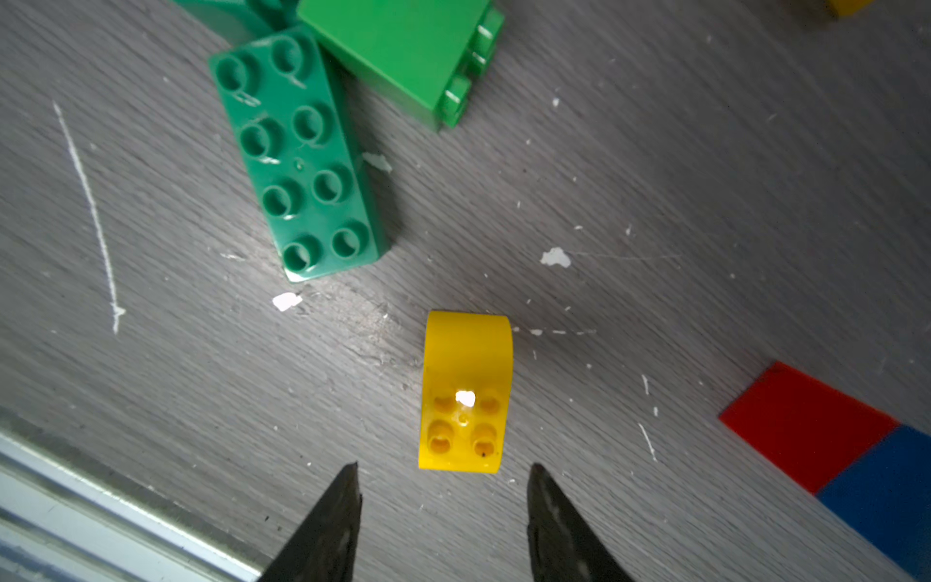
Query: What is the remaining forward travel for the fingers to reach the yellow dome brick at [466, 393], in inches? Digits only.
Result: 1
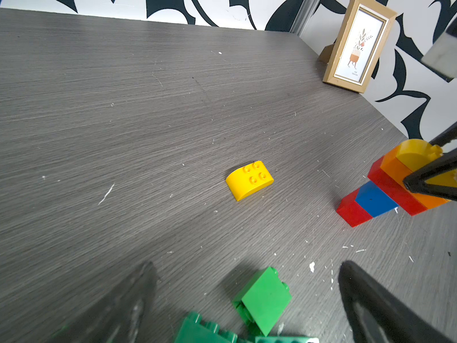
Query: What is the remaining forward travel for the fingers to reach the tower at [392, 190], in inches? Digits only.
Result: 5
